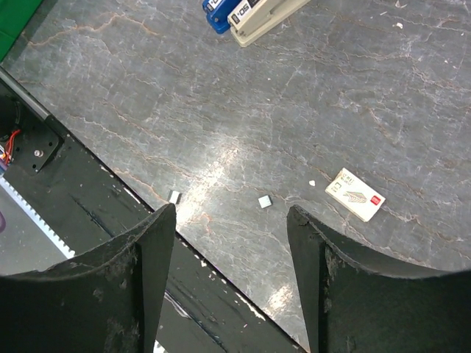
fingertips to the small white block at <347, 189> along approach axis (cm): 10
